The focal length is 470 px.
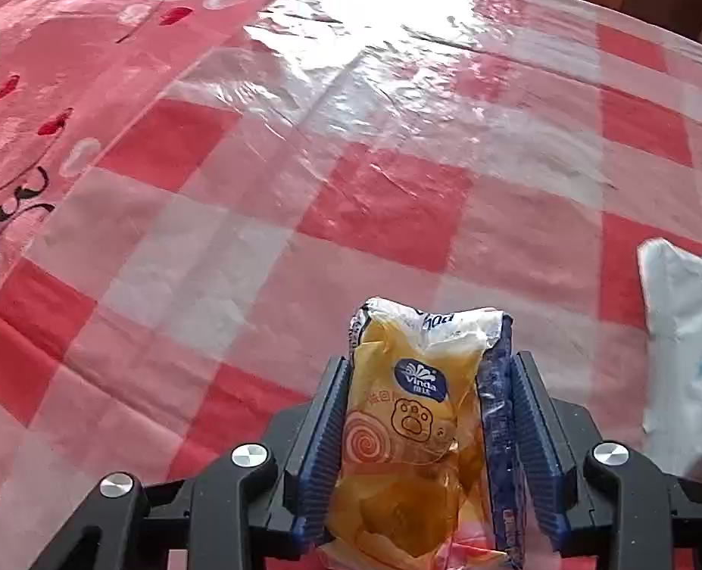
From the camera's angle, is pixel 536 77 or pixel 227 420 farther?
pixel 536 77

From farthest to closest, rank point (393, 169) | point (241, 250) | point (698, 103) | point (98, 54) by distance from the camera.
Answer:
point (98, 54), point (698, 103), point (393, 169), point (241, 250)

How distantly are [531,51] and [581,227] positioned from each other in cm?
14.7

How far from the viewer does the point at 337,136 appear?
0.200 metres

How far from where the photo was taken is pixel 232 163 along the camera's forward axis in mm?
192

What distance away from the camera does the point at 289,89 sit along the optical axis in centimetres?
22.1

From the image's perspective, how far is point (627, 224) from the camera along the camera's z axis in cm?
16.9

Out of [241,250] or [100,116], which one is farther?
[100,116]

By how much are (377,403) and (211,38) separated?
1.609 ft

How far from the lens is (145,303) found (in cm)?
15.5

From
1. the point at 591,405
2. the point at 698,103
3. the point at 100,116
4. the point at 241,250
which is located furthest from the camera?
the point at 100,116

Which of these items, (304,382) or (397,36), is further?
(397,36)

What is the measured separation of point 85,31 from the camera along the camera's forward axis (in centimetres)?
53.2

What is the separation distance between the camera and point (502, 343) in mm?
117

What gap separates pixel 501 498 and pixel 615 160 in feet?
0.565

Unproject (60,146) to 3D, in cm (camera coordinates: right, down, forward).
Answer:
(-28.8, -12.3, 37.1)

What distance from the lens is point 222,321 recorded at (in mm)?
150

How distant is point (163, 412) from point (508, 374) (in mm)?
102

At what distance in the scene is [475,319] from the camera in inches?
4.80

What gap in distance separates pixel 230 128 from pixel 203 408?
0.131 metres

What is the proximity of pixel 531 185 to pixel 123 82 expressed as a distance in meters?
0.440

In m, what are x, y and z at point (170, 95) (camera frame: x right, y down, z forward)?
(-0.101, -0.098, 0.223)

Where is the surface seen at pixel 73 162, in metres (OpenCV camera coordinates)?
(-0.254, -0.101, 0.353)
